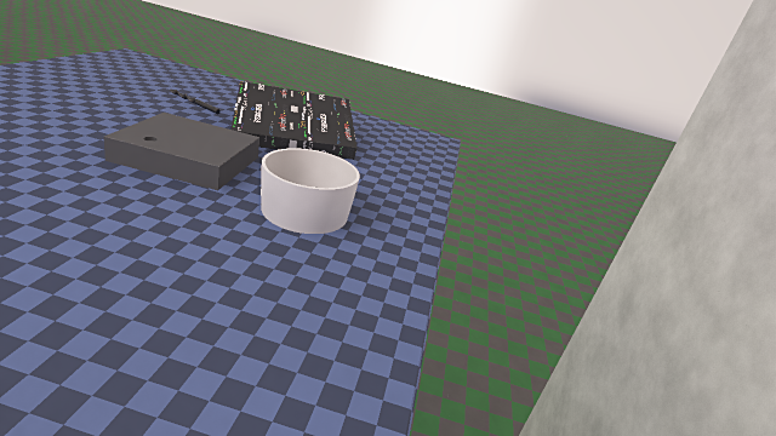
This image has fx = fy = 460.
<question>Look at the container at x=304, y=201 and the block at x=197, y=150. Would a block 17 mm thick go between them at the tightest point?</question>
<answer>yes</answer>
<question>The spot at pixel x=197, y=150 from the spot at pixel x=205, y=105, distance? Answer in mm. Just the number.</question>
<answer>176</answer>
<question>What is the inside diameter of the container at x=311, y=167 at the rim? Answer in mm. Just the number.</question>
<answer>70</answer>
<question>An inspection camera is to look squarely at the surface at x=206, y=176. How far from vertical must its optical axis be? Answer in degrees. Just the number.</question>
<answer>90</answer>
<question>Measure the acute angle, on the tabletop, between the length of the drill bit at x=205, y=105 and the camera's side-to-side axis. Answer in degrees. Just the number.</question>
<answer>31</answer>
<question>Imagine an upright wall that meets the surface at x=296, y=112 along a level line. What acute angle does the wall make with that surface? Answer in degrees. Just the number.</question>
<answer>77</answer>
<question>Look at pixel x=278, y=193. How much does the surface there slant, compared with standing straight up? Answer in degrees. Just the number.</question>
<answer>4</answer>
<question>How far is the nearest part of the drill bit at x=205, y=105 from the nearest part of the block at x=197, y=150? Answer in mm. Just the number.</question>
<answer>87</answer>
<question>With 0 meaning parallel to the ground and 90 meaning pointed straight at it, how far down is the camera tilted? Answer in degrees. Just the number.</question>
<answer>27</answer>
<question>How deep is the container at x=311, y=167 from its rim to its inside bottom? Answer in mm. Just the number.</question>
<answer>31</answer>
